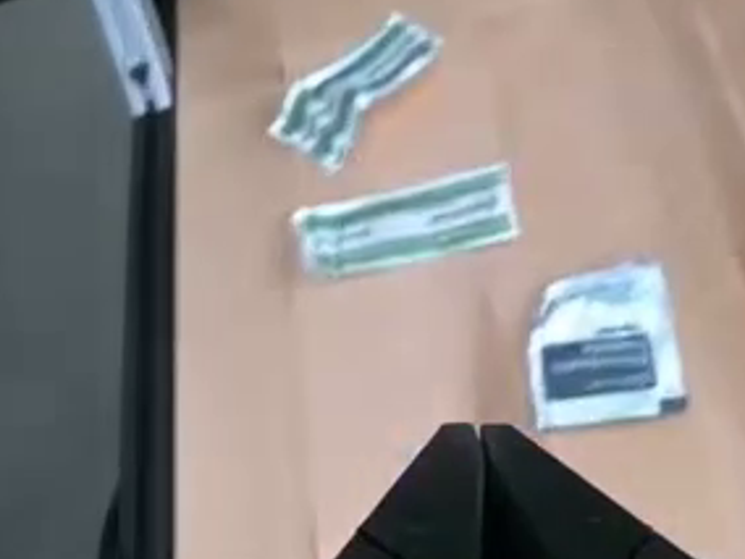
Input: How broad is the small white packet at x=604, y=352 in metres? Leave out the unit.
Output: 0.048
